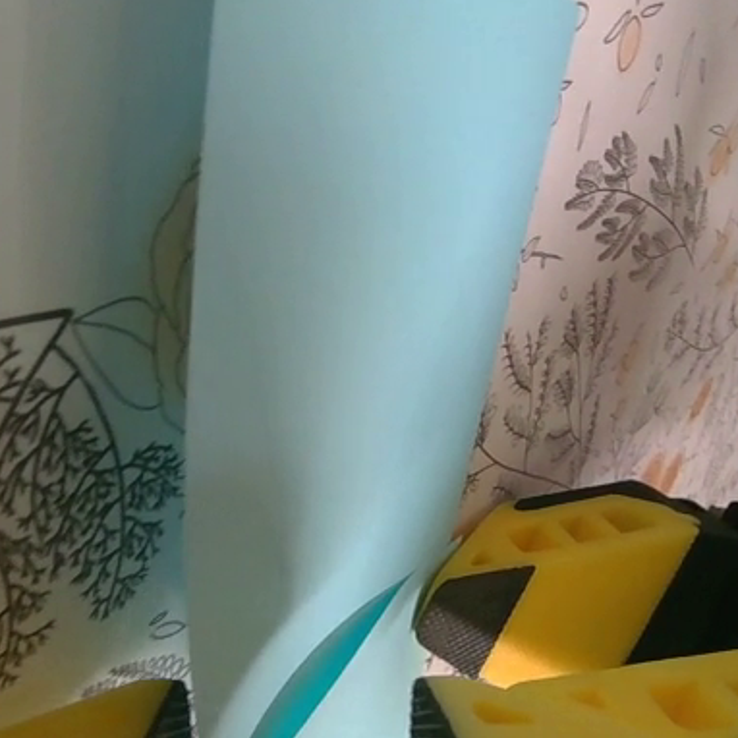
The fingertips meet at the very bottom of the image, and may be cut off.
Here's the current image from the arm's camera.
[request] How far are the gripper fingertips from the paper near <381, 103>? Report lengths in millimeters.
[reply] 71 mm
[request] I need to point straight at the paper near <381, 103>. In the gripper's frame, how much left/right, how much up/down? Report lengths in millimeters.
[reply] 8 mm right and 69 mm up
